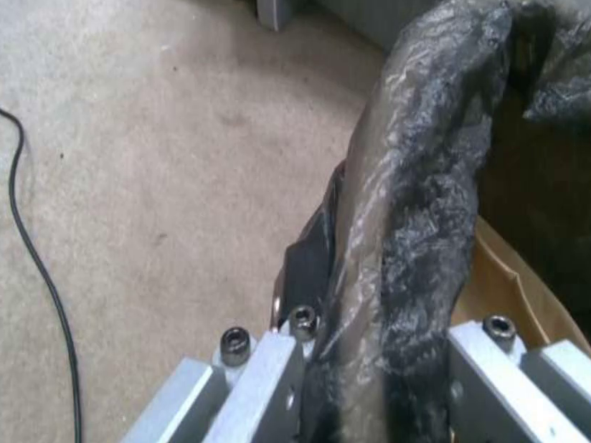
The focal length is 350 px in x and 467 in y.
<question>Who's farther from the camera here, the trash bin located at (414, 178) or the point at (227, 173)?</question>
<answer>The point at (227, 173).</answer>
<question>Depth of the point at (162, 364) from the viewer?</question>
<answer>40.1 cm.</answer>
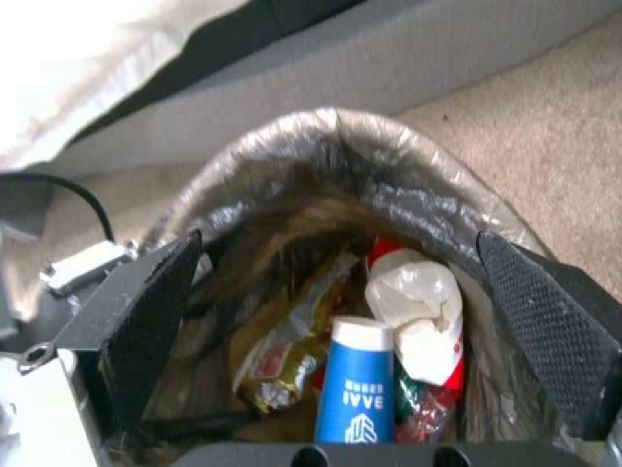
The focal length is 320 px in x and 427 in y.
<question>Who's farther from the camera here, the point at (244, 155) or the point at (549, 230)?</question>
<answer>The point at (549, 230).</answer>
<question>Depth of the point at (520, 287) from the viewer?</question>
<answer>9.6 cm.</answer>
